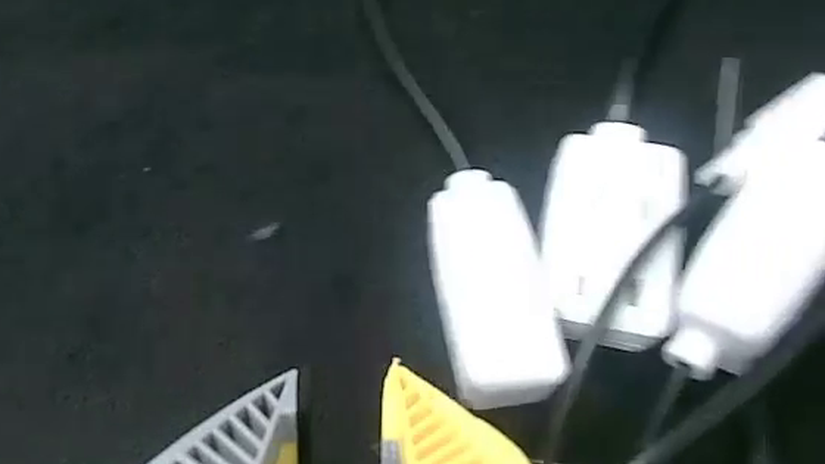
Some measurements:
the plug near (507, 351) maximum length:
2.1 in
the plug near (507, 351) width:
0.9 in
